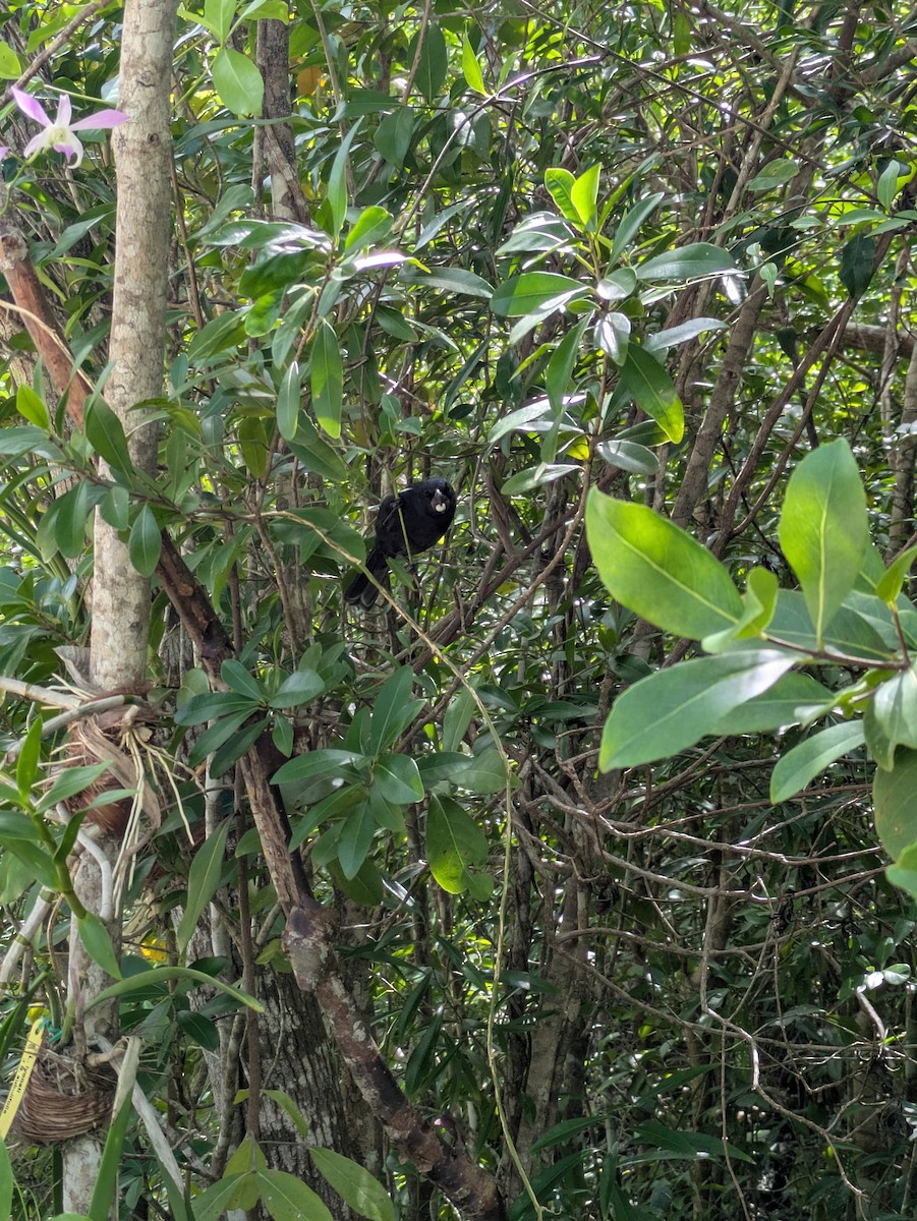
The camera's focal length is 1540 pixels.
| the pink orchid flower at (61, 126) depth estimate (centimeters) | 130 |
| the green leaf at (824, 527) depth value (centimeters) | 81 |
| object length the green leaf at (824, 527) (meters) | 0.10 |
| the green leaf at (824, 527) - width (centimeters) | 5 |
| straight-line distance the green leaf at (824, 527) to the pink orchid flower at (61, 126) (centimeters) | 81 |
